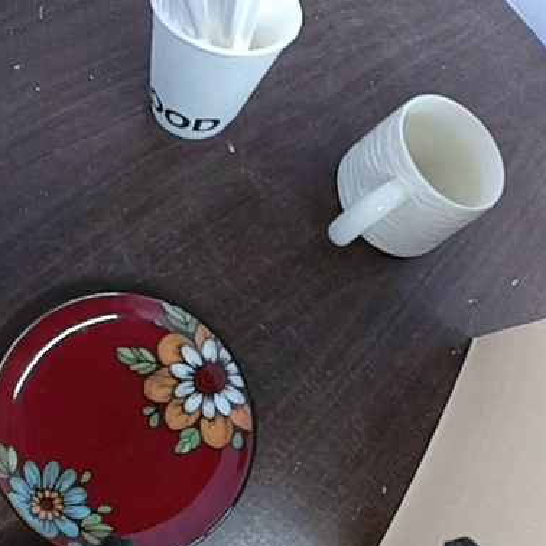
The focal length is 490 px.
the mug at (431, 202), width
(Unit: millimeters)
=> 92 mm wide.
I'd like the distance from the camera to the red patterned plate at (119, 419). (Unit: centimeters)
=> 26.9 cm, roughly.
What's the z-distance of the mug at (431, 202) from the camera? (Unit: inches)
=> Approximately 11.5 in.
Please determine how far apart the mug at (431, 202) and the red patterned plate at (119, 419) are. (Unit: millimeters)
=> About 231 mm, straight-line.
